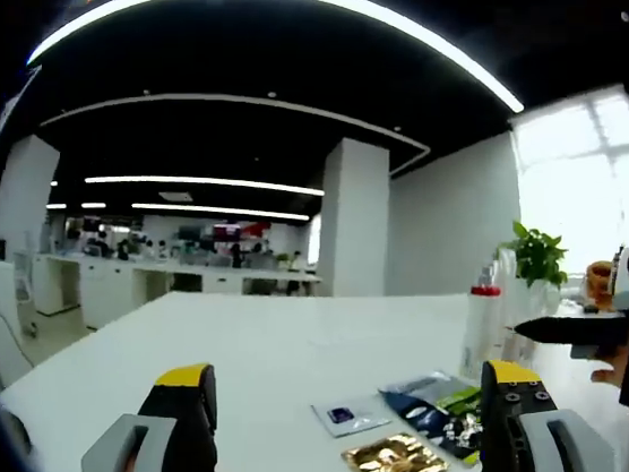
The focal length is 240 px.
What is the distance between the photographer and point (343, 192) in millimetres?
2879

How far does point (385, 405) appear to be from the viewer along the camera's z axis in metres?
0.201

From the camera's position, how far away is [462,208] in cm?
253.1

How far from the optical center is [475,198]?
92.18 inches

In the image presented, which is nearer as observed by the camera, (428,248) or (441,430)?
(441,430)

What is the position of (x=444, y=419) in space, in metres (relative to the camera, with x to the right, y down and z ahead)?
(0.119, 0.174, 0.154)

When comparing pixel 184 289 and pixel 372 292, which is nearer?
pixel 184 289

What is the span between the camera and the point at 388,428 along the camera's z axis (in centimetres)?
16.0

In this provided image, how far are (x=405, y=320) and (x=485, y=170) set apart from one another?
2.574 meters

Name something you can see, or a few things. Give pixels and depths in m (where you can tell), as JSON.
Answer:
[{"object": "potted plant", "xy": [535, 254], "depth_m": 0.627}, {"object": "red band", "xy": [485, 291]}, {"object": "white table", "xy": [241, 355], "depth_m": 0.328}]

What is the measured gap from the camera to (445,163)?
9.497 ft

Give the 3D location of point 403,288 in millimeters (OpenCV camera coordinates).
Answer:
(1342, 784, 3405)

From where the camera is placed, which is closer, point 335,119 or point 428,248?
point 335,119

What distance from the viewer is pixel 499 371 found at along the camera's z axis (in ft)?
0.213

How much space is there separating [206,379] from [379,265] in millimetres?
2954

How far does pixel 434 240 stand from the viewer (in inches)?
115.26

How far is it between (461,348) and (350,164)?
2836 millimetres

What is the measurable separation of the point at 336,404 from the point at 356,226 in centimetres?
272.0
